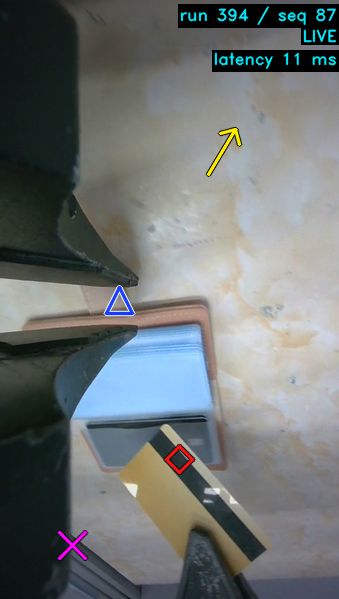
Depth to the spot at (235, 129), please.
~11.5 cm
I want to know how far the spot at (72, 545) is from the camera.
~37.3 cm
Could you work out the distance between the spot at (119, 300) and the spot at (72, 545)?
~38.0 cm
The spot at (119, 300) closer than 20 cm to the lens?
Yes
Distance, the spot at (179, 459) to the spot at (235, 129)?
~17.7 cm
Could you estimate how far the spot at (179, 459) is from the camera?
~18.5 cm
